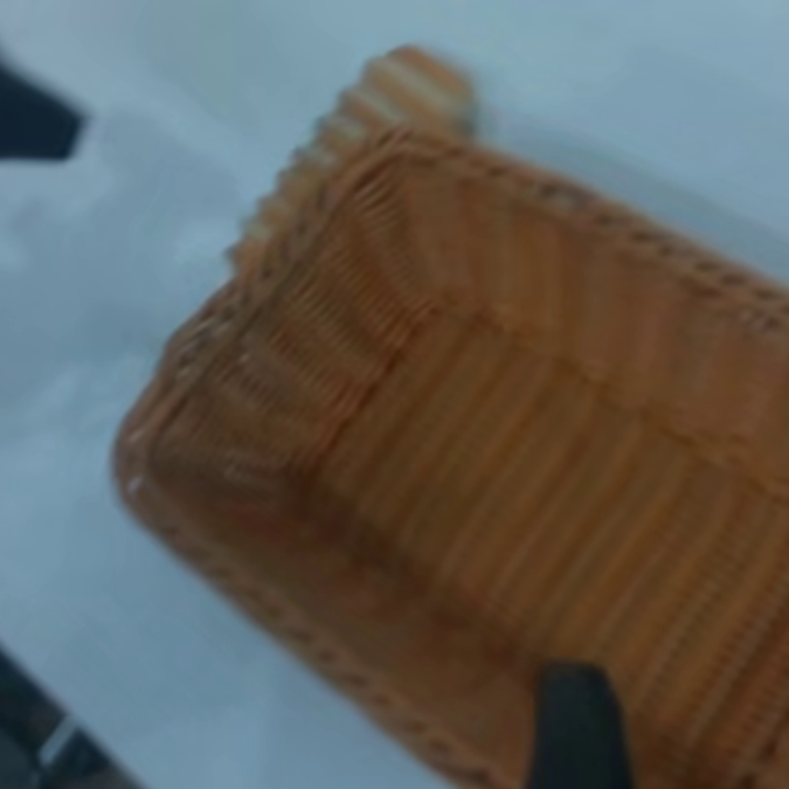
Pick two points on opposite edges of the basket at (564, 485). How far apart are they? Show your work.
Real size ≈ 20.3 cm
Opposite edges: (427, 762), (716, 256)
Apparent size = √((716 - 427)² + (762 - 256)²) = 583 px
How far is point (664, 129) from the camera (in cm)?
51.8
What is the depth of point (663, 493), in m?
0.462
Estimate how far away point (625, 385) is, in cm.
47.4
